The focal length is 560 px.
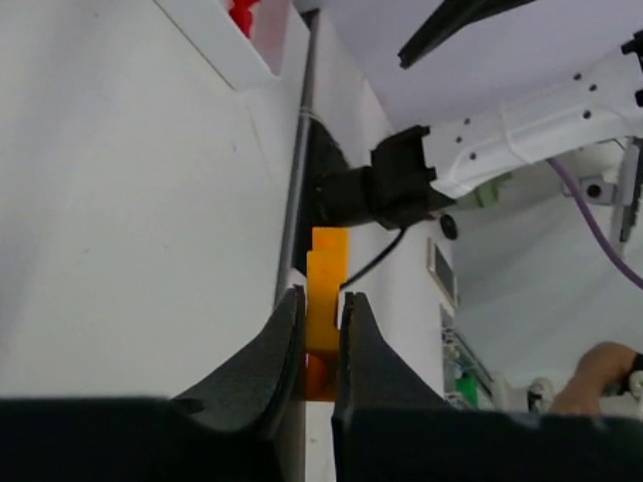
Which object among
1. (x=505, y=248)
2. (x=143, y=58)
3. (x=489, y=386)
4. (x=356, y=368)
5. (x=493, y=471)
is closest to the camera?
(x=493, y=471)

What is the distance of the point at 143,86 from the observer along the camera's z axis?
1.316 feet

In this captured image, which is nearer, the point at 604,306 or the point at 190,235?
the point at 190,235

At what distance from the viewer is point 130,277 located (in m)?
0.356

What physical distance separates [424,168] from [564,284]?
1.168 metres

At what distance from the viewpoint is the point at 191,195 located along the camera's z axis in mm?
427

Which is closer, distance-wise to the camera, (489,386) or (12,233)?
(12,233)

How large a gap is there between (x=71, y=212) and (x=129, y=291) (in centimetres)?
6.1

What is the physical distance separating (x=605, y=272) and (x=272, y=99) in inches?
47.72

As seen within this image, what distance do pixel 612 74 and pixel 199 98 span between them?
330 millimetres

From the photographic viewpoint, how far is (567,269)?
1.450 metres

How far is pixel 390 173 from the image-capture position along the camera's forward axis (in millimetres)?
540

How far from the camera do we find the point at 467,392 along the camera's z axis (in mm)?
1017

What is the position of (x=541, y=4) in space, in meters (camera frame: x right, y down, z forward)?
(0.284, -0.304, 0.691)

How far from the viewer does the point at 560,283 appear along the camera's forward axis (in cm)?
151.1

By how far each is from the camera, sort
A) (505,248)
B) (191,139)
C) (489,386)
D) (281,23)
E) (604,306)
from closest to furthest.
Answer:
(191,139) → (281,23) → (489,386) → (505,248) → (604,306)

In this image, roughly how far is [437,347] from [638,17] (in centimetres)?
57.2

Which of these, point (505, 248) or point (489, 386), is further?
point (505, 248)

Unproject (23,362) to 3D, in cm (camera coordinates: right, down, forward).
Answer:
(-14.8, 6.0, 28.2)

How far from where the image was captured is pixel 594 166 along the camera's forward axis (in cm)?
90.8

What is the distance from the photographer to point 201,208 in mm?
434

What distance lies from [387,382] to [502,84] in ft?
2.659

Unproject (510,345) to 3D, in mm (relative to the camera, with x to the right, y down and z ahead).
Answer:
(641, 353, 1839)
